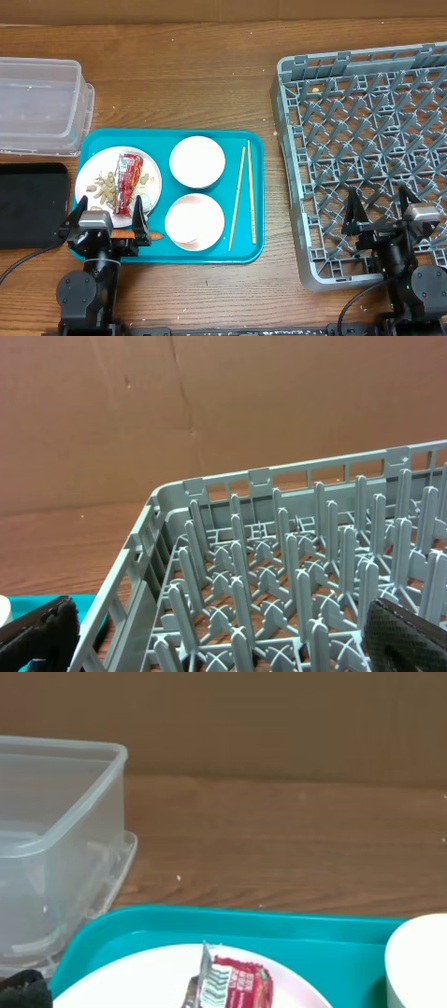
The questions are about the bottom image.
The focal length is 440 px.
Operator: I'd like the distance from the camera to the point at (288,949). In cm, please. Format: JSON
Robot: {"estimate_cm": 33.6}
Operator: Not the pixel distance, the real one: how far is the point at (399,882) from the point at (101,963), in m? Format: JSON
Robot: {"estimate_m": 0.273}
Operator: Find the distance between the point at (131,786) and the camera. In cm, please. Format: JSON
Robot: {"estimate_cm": 59.3}
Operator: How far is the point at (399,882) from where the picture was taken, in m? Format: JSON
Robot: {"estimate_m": 0.410}
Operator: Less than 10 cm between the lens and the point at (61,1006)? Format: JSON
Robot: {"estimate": false}
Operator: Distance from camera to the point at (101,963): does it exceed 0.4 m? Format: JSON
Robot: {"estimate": false}
